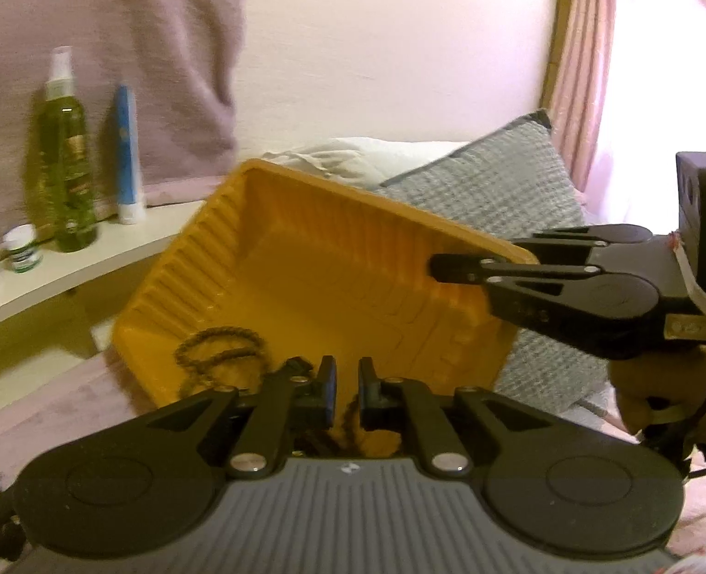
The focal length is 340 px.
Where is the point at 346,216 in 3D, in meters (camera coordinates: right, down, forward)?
(-0.005, -0.053, 0.256)

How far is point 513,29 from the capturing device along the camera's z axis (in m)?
0.929

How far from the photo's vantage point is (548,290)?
0.135 metres

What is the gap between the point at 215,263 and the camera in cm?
29.3

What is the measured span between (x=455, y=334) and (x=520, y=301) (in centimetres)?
10.1

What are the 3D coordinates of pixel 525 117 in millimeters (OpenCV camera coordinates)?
(246, -239, 400)

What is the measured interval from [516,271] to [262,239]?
0.239 m

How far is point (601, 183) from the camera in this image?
1730 mm

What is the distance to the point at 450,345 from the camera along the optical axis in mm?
233

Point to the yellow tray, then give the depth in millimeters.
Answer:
(312, 274), 292 millimeters

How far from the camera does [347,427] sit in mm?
221

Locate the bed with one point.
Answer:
(40, 411)

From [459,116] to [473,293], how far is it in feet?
2.760

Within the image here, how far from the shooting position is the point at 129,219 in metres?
0.270

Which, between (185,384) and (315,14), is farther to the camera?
(315,14)

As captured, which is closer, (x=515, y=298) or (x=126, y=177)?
(x=515, y=298)

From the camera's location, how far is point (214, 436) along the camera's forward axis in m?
0.070

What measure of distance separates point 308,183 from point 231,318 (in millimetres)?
135
